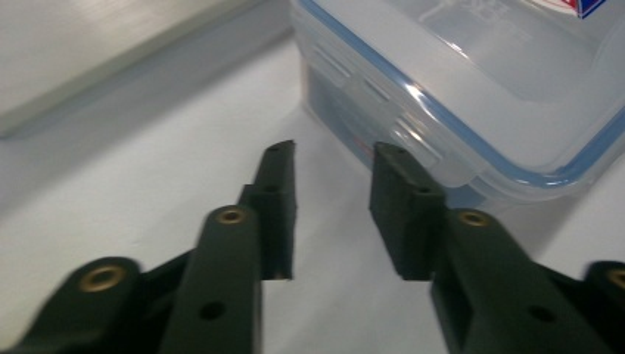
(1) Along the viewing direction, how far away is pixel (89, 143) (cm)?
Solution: 16.7 cm
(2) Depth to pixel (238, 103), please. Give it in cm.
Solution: 18.2 cm
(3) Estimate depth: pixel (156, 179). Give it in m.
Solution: 0.159 m
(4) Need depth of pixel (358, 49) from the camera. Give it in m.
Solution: 0.115 m
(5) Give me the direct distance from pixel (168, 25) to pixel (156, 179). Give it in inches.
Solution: 3.8 in
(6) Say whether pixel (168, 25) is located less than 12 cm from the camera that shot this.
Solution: no
